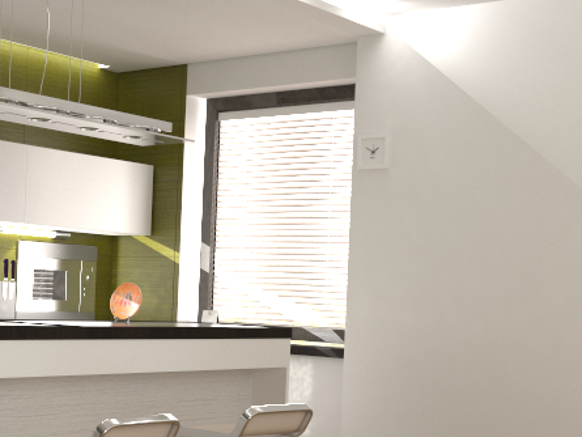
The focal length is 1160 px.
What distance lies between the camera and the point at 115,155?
736cm

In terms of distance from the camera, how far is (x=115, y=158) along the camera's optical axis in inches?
290

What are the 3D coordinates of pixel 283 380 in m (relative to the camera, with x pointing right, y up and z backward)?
(-0.04, -0.80, -5.73)

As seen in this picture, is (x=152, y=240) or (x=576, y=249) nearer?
(x=576, y=249)

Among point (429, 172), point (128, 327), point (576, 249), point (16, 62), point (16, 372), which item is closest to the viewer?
point (16, 372)

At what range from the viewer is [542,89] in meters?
5.70

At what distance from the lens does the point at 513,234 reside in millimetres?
5709

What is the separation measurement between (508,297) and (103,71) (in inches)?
118

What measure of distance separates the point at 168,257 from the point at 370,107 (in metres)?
1.64

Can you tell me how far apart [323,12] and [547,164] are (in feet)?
4.21

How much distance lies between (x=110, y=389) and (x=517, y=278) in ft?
6.66

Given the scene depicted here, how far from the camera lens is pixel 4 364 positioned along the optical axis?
13.8 feet

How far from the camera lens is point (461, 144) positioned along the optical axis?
590 cm

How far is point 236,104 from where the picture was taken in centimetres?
705

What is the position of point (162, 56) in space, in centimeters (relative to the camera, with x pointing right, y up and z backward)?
(-76, 95, -687)

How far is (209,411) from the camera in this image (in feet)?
18.2

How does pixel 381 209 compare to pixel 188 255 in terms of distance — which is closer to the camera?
pixel 381 209

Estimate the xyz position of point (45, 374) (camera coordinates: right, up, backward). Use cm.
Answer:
(-94, -60, -437)

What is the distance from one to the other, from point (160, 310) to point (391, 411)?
5.72ft

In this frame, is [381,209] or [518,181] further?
[381,209]

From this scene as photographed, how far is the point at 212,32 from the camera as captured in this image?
621cm

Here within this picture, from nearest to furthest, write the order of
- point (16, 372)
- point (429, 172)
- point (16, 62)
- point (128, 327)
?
1. point (16, 372)
2. point (128, 327)
3. point (429, 172)
4. point (16, 62)

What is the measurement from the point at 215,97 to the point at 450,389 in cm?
240
